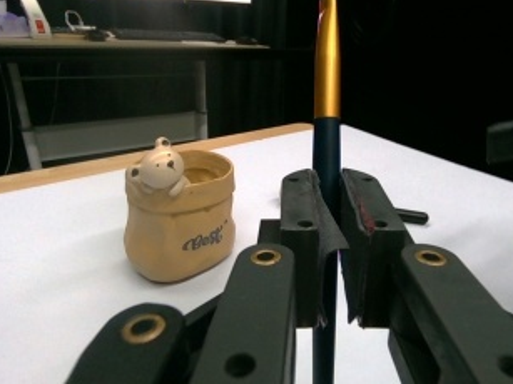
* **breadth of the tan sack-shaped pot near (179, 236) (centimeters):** 7.1
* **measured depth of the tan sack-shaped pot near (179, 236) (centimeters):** 25.0
